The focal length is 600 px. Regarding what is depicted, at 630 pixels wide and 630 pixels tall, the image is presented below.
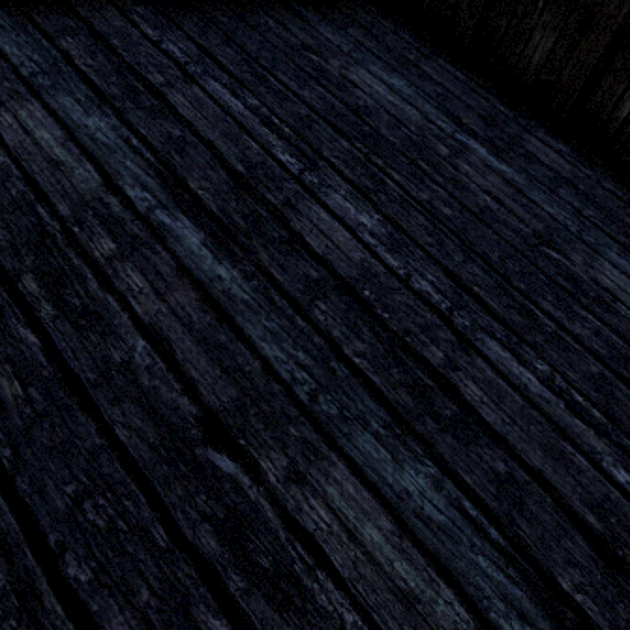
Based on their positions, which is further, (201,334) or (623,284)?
(623,284)

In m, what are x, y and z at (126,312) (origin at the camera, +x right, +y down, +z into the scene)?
(-0.59, -0.03, 2.09)

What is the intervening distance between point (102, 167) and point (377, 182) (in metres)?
1.25

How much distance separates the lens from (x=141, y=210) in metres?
2.42

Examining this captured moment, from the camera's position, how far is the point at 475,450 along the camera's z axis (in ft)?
6.71

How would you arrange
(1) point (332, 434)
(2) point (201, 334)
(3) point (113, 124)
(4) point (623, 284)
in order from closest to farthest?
(1) point (332, 434) → (2) point (201, 334) → (3) point (113, 124) → (4) point (623, 284)

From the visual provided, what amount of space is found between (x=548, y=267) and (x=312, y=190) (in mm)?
1234

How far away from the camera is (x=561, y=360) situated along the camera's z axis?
2.44m

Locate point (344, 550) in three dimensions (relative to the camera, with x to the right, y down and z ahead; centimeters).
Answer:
(10, 63, 174)

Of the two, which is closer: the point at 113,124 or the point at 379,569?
the point at 379,569

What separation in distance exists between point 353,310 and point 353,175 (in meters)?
0.92

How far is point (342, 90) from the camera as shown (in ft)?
11.6

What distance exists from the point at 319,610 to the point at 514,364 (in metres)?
1.19

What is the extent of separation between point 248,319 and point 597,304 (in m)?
1.70

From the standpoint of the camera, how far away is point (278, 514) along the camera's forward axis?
1763 mm

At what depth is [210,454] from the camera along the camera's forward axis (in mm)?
1833

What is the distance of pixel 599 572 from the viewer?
1856 millimetres

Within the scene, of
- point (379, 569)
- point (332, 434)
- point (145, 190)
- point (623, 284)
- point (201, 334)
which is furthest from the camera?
point (623, 284)

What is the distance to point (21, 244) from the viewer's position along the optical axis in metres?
2.17

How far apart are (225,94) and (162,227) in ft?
3.69

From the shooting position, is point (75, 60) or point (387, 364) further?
point (75, 60)

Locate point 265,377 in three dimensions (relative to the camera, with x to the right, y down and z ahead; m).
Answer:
(-0.14, 0.19, 2.04)

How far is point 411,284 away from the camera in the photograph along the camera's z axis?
2.53 meters
